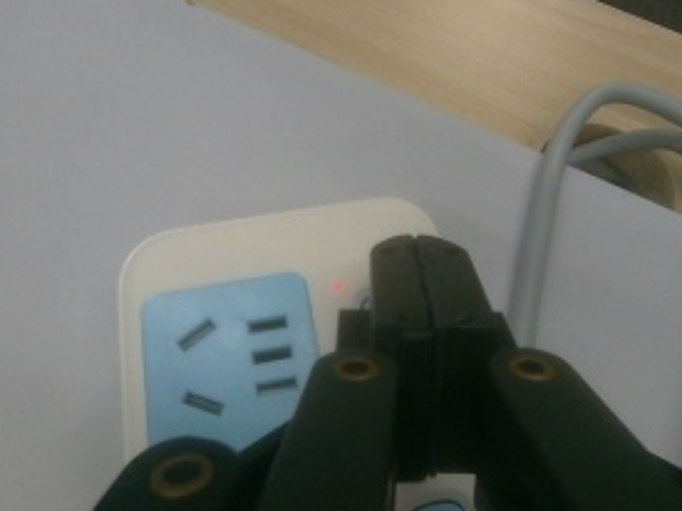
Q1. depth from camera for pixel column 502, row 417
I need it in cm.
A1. ~6.5 cm.

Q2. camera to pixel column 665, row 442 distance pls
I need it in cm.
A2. ~13.5 cm.

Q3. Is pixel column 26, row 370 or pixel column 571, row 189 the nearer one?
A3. Pixel column 26, row 370.

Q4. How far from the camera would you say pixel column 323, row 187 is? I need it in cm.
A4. ~15.9 cm.

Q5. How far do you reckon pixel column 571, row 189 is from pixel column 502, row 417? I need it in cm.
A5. ~11.5 cm.

